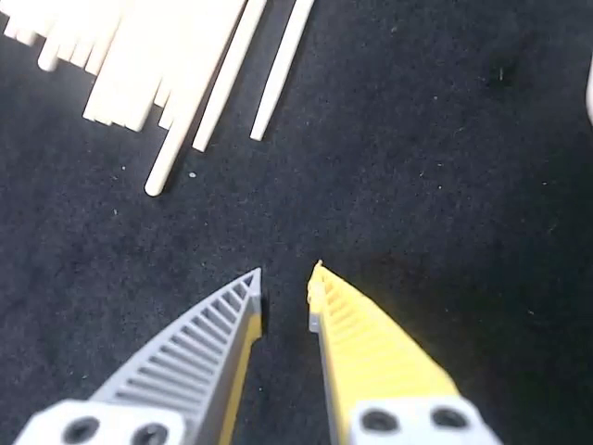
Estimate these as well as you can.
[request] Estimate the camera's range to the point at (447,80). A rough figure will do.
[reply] 0.15 m
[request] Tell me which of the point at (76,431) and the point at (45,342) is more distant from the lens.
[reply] the point at (45,342)
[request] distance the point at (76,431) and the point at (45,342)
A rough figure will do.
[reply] 0.10 m
